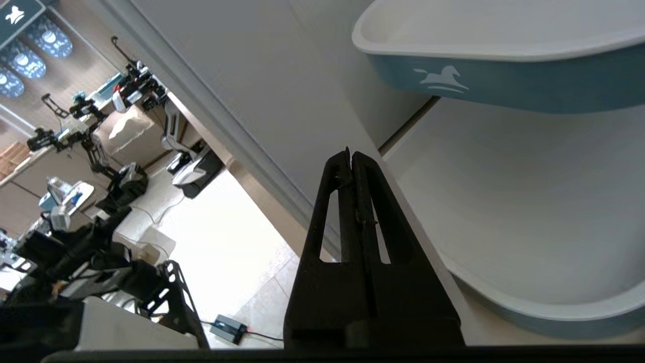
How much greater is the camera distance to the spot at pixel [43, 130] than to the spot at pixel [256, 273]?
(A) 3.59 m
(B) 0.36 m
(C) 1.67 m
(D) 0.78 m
(C)
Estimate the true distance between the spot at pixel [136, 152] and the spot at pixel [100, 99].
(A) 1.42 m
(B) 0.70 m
(B)
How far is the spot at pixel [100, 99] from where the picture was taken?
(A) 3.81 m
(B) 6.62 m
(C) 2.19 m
(A)
